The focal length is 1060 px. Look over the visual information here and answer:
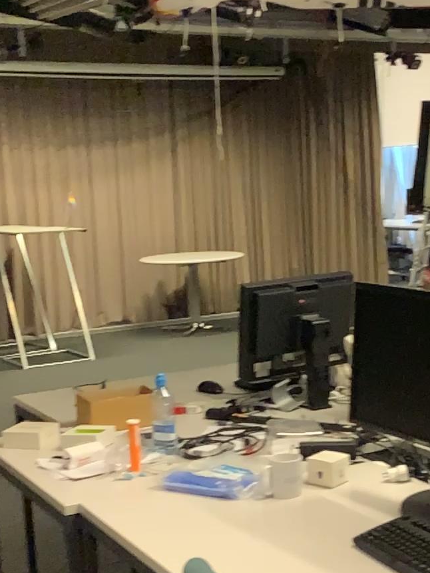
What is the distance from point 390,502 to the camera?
2.50m

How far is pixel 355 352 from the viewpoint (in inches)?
104

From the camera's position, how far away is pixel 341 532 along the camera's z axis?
7.71 feet

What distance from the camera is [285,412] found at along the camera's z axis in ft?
11.4

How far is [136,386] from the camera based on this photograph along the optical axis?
143 inches

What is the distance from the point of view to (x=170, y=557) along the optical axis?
2.33 m

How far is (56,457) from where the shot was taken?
3058 mm
